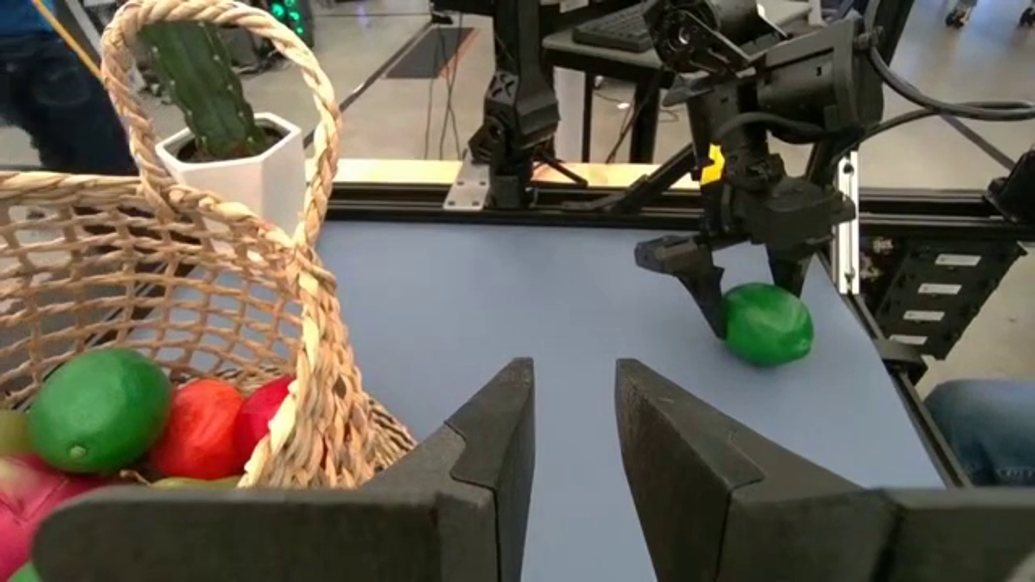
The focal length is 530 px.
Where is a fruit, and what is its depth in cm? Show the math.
Pixel: (191, 453)
Edges: (196, 477), (198, 380)
Span in pixels = √((198 − 196)² + (477 − 380)²) = 97 px
Real span ≈ 6.5 cm
Depth = focal length × real span ÷ span in pixels = 530 × 6.5 ÷ 97 = 35.5 cm
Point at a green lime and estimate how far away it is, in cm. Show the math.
Pixel: (99, 413)
Edges: (58, 370), (142, 454)
Span in pixels = √((142 − 58)² + (454 − 370)²) = 119 px
Real span ≈ 6.8 cm
Depth = focal length × real span ÷ span in pixels = 530 × 6.8 ÷ 119 = 30.3 cm
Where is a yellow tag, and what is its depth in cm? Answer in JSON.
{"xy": [713, 172], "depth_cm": 42.0}
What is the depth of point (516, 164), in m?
0.643
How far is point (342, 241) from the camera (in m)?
0.643
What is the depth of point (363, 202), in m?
0.690
